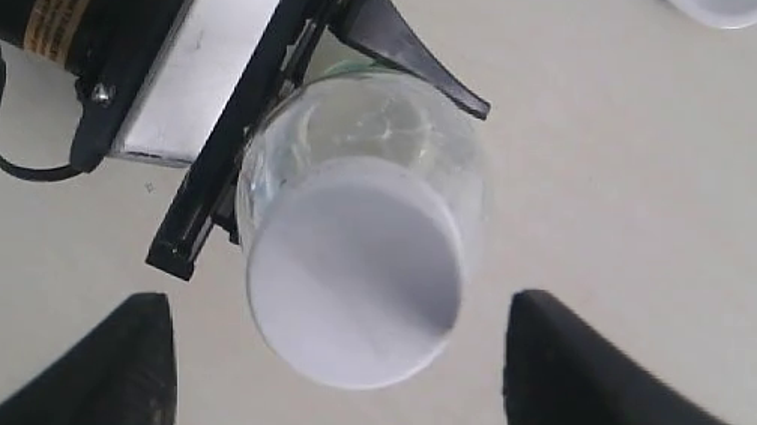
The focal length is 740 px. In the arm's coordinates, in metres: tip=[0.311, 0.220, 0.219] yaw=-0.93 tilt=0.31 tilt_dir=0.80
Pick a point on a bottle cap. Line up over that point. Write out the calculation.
Bottle cap: pixel (358, 278)
Where the gripper would land: (346, 315)
Offset right in the image: about 0.002 m
Offset up in the image: about 0.007 m
Image right, in the arm's axes = (cos(yaw), sin(yaw)) = (cos(-0.93), sin(-0.93)) = (0.598, -0.802)
Image up, in the arm's axes = (-sin(yaw), cos(yaw)) = (0.802, 0.598)
Move = offset right * image right + offset up * image up = 0.002 * (0.598, -0.802) + 0.007 * (0.802, 0.598) = (0.007, 0.003) m
Target = tip + move = (0.311, 0.220) + (0.007, 0.003) = (0.318, 0.223) m
Distance to move = sqrt(0.007^2 + 0.003^2) = 0.008 m
Lined up before moving (within 0.02 m)? 0.008 < 0.02, so yes
